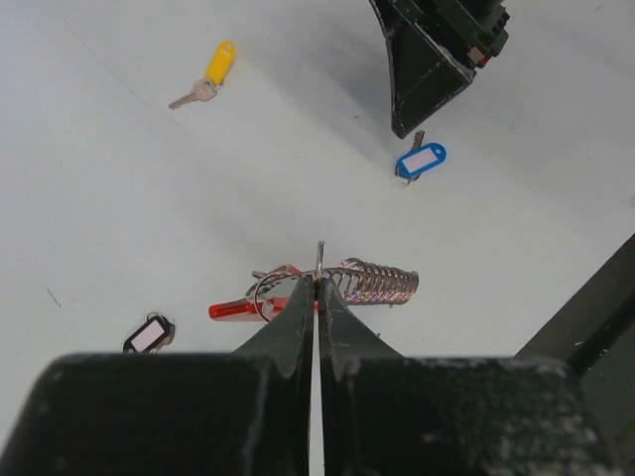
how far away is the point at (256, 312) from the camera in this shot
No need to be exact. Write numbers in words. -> Eighteen centimetres.
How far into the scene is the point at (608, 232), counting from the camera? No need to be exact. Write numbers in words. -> Thirty-two centimetres.
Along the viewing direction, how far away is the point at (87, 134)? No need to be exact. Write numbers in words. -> Forty-one centimetres.
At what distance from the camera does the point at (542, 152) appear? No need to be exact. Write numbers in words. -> Thirty-five centimetres.
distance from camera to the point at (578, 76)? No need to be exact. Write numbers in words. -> Thirty-six centimetres.
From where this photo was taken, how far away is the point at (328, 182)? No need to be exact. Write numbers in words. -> Thirty-six centimetres.
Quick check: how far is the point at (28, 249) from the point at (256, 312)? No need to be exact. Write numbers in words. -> Thirty-three centimetres.
